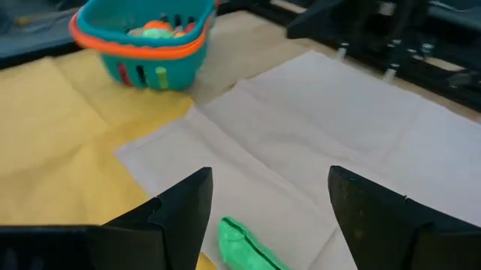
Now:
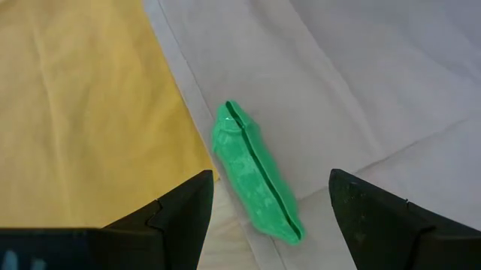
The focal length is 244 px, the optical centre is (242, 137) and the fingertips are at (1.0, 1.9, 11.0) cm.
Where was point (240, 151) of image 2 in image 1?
[248, 253]
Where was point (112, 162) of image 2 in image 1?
out of view
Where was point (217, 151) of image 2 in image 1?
[227, 261]
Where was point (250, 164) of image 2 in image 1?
[259, 262]
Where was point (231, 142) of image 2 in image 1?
[237, 248]
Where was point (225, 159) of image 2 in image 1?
[238, 266]
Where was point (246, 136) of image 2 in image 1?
[249, 240]
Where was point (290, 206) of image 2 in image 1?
out of view
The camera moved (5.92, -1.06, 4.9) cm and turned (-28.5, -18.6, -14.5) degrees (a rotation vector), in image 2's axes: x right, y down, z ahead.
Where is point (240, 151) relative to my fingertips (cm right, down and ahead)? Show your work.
Match in image 1: (248, 253)
Lens distortion: small
Corrected for the turn = (248, 253) rotated by (28.5, 18.6, 14.5) degrees = (313, 134)
Disparity in x = 313 - 240 = 73 px
Pixels from centre = 313 - 242 = 71 px
Depth = (focal length * move right - pixels from centre * move ahead) / disparity = (244 * 5.92 - 71 * 4.9) / 73 = (1444.48 - 347.9) / 73 = 1096.58 / 73 = 15.0 cm
Right of the camera = (x - centre x) * depth / focal length = (240 - 242) * 15.0 / 244 = -0.1 cm
Down from the camera = (y - centre y) * depth / focal length = (151 - 137) * 15.0 / 244 = 0.9 cm
From the fingertips = (right, down, depth) - fingertips = (-0.1, 0.9, 15.0) - (1.0, 1.9, 11.0) = (-1.1, -1.0, 4.0) cm
Between the fingers? no
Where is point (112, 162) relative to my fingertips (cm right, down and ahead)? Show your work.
Match in image 1: out of view, so can't triangulate
Depth: about 17.8 cm
Right of the camera = (x - centre x) * depth / focal length = (112 - 242) * 17.8 / 244 = -9.5 cm
Down from the camera = (y - centre y) * depth / focal length = (162 - 137) * 17.8 / 244 = 1.8 cm
From the fingertips = (right, down, depth) - fingertips = (-9.5, 1.8, 17.8) - (1.0, 1.9, 11.0) = (-10.5, -0.1, 6.8) cm
Between the fingers? no
